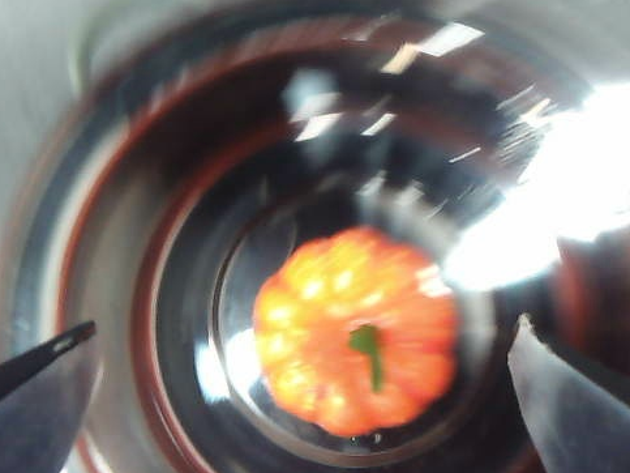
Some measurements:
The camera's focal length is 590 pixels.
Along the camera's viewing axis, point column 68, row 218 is 0.229 meters out.
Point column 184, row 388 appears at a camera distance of 0.270 meters.
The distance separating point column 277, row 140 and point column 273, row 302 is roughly 0.089 meters.
